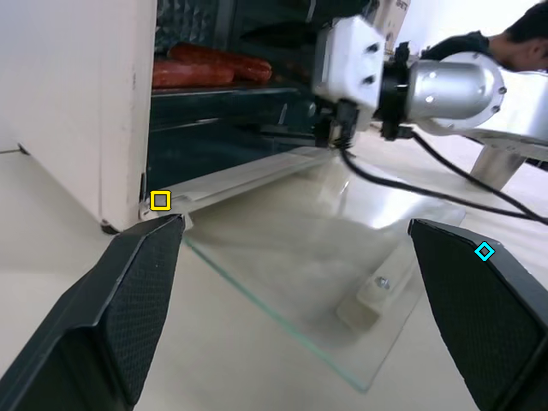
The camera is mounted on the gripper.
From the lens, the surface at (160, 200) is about 205 mm away.
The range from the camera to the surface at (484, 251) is 72 mm.
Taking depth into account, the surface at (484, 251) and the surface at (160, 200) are 176 mm apart.
